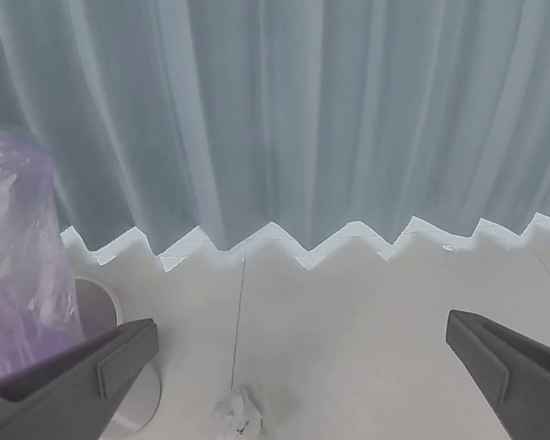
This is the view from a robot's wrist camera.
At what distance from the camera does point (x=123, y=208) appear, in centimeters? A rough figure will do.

82 centimeters

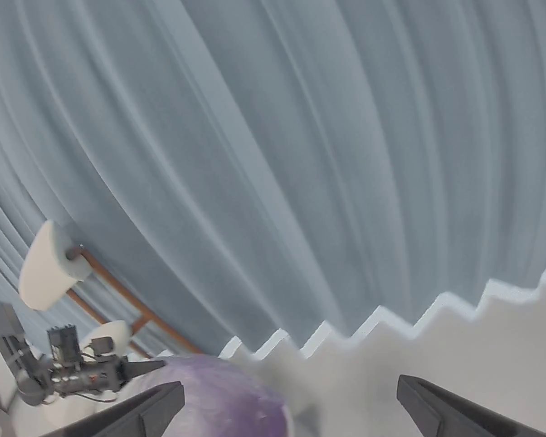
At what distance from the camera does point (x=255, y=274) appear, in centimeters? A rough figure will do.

59 centimeters

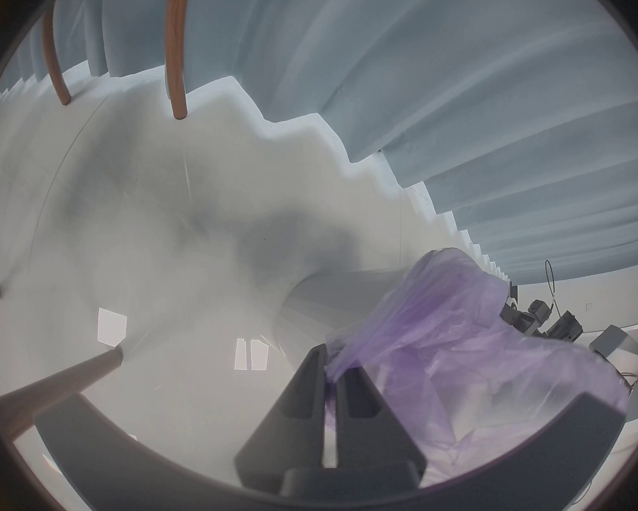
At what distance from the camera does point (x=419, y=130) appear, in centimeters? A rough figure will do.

33 centimeters

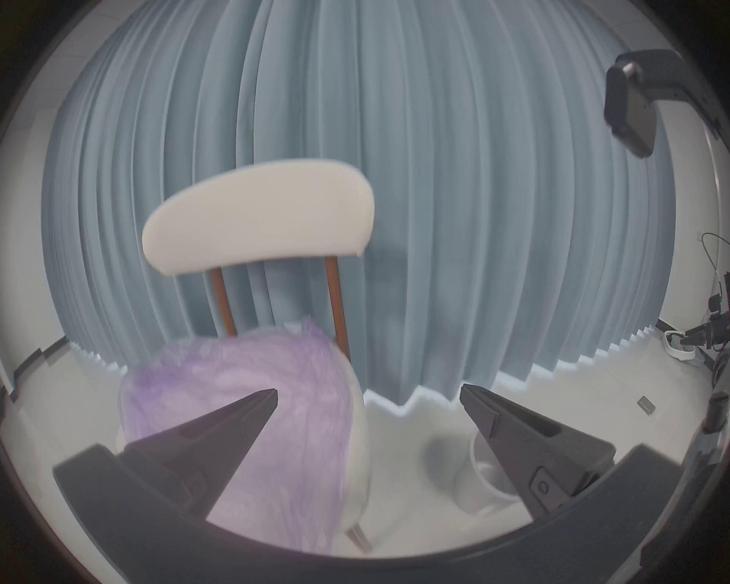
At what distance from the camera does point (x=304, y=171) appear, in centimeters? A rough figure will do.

29 centimeters

